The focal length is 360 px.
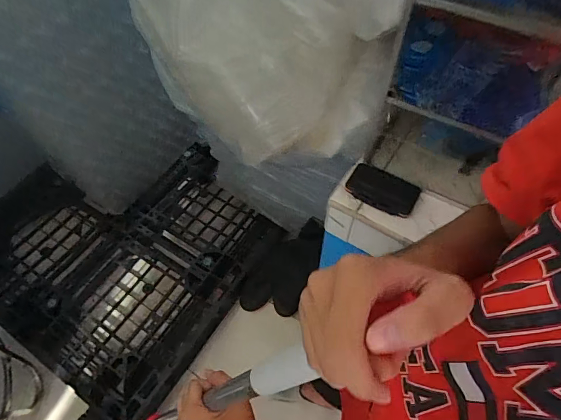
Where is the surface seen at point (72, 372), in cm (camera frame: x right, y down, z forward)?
(-67.2, 52.6, 116.5)

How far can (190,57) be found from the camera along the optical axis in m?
0.562

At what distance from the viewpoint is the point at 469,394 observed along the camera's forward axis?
268 millimetres

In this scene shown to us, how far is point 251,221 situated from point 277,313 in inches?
14.80

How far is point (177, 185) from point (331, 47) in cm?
117.4

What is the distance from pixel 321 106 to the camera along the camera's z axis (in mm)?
614

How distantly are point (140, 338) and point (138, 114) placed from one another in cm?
81.2

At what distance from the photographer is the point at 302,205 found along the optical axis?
3.788 ft

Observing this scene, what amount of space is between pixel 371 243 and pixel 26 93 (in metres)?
1.032

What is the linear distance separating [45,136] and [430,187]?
1173 millimetres

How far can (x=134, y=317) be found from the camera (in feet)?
4.217

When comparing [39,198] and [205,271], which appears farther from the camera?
[39,198]

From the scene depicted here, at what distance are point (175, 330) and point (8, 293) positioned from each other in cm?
63.7

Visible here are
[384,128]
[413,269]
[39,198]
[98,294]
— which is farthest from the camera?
[39,198]

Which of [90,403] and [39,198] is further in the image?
[39,198]

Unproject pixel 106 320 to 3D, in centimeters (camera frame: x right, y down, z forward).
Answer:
(-64.1, 40.5, 132.4)

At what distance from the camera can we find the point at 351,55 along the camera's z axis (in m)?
0.556

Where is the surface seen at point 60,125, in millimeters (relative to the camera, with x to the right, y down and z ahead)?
(-695, -266, 1135)

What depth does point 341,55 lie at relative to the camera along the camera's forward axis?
54.9 centimetres

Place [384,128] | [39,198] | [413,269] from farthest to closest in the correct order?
[39,198]
[384,128]
[413,269]

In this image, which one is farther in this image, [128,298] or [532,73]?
[128,298]

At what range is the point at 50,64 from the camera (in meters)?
1.030

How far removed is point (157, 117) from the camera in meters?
1.438
